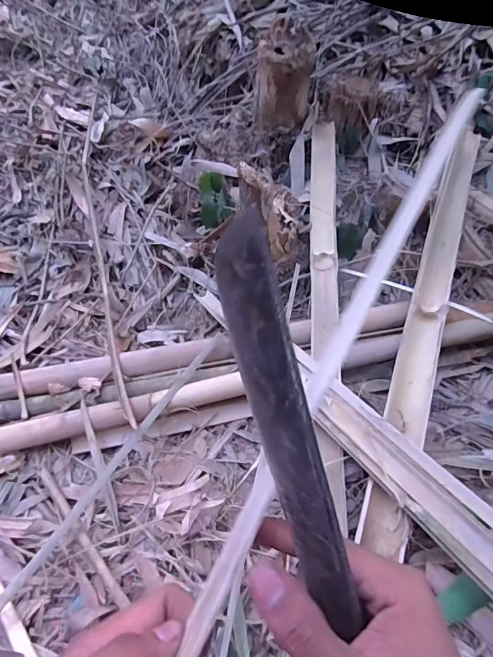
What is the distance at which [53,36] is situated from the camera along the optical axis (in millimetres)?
1692

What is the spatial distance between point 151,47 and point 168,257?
2.860 ft

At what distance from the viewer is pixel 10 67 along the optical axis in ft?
4.84

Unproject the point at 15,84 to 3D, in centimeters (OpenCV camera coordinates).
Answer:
(-75.5, -79.5, 141.3)

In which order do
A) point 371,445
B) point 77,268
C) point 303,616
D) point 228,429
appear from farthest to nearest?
point 77,268, point 228,429, point 371,445, point 303,616

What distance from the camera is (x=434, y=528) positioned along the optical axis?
1.789 ft

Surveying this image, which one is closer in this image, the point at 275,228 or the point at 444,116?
the point at 275,228

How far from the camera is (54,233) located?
105.2 centimetres

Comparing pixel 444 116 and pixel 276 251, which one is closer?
pixel 276 251

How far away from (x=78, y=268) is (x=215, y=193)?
0.36 meters

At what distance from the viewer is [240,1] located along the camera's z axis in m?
1.30

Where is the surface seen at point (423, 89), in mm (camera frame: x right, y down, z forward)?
(442, -598, 1081)

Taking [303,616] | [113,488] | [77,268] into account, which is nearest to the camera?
[303,616]

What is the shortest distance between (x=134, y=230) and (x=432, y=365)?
0.74m

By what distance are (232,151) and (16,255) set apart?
0.56 metres

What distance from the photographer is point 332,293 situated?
2.629 feet

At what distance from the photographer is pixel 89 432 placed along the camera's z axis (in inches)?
27.87

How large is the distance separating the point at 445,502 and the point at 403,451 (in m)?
0.08

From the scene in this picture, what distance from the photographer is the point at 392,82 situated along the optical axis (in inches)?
43.19

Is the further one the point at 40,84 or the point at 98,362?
the point at 40,84

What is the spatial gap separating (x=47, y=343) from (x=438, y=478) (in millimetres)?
731

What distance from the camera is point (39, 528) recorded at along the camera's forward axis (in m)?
0.63

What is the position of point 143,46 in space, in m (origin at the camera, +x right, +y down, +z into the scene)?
(-0.347, -0.951, 1.457)
